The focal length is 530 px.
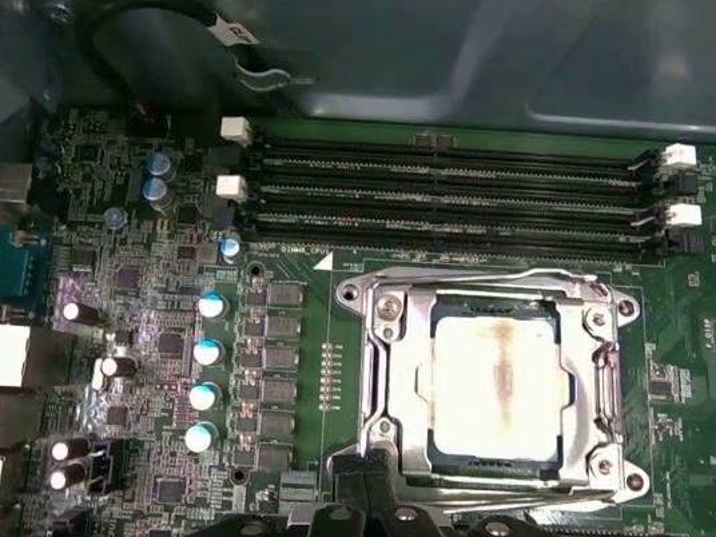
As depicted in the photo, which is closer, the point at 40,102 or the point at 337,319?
the point at 40,102

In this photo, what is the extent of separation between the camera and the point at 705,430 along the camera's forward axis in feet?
0.59

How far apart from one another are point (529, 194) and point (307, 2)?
98 mm

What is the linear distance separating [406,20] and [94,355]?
0.14 meters

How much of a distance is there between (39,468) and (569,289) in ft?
0.59

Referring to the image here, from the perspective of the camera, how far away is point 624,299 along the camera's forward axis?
18.5 cm

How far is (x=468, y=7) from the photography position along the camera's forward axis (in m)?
0.14

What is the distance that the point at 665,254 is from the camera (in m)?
0.17

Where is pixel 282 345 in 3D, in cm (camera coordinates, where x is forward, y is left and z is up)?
(17.2, 2.5, -2.5)

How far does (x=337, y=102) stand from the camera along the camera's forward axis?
18.6cm

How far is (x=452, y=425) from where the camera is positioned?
0.17m

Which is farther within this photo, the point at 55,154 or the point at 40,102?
the point at 55,154

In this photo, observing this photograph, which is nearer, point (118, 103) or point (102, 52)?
point (102, 52)

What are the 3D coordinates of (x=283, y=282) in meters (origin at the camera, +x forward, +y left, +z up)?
(0.176, 0.025, -0.005)

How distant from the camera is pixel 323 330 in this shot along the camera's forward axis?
175 mm

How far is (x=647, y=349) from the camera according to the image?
0.18 meters

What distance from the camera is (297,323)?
16.9 cm

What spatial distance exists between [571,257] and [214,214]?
11.9 cm

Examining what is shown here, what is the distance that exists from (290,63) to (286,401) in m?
0.10

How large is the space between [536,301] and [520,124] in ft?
0.21

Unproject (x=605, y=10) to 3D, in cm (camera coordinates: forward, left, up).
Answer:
(13.5, -6.2, 6.5)
